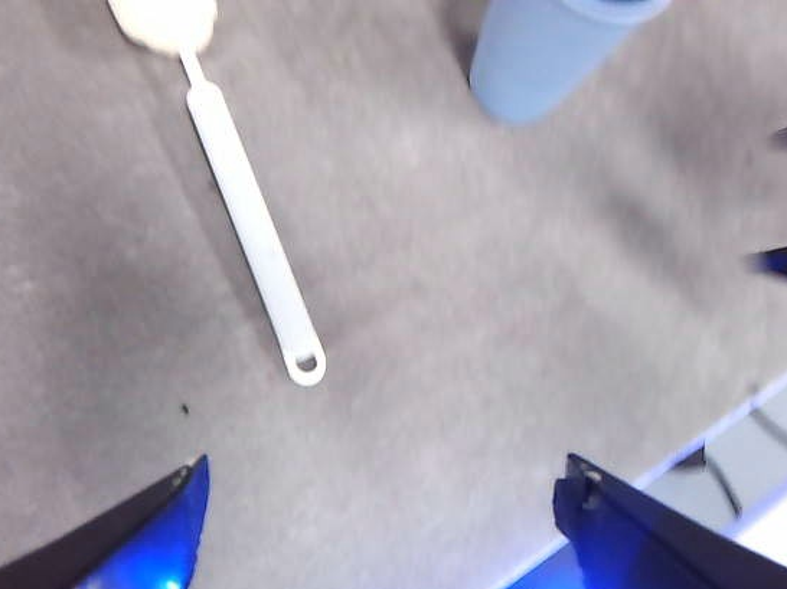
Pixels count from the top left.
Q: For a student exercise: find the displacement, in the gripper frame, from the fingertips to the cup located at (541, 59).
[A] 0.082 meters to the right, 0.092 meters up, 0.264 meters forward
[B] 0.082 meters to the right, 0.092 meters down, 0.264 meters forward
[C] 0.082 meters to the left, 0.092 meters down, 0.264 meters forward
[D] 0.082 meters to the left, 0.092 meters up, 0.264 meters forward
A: A
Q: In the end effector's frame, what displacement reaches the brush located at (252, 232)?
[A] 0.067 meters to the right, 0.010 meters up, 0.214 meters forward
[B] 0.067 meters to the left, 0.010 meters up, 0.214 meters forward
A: B
